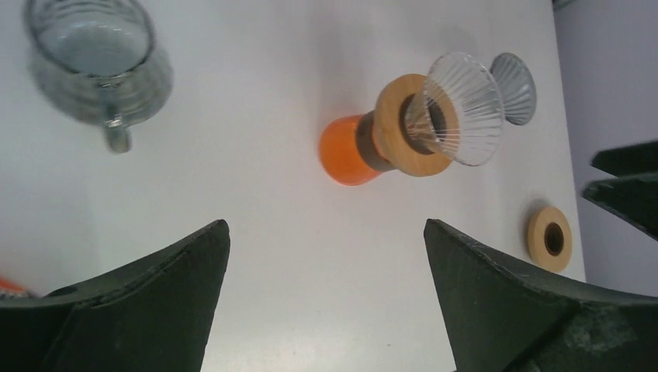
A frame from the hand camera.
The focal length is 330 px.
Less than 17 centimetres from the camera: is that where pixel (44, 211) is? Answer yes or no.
no
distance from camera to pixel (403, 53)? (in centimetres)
50.7 centimetres
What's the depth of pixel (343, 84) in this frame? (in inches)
17.7 inches
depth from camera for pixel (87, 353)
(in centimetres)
6.3 centimetres
